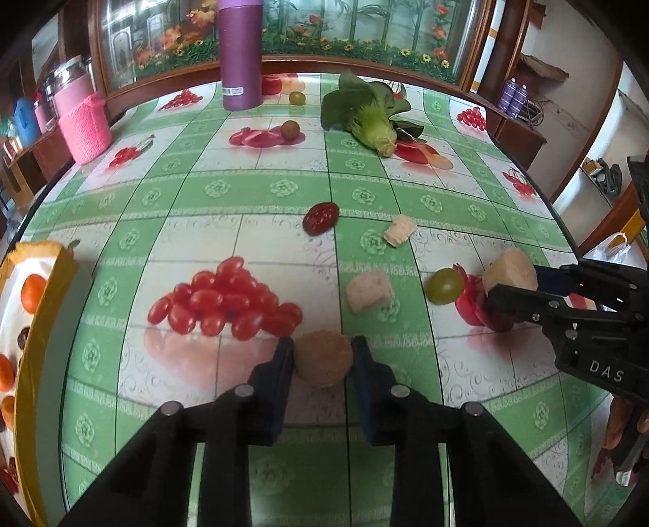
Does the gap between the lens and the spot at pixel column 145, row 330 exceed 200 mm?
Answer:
No
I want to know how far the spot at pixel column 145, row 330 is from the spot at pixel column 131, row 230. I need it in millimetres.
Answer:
Approx. 96 mm
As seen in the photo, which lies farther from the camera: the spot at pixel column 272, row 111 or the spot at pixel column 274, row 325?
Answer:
The spot at pixel column 272, row 111
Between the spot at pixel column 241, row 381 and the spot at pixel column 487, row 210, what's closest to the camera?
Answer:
The spot at pixel column 241, row 381
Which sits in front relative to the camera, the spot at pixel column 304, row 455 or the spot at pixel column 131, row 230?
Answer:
The spot at pixel column 304, row 455
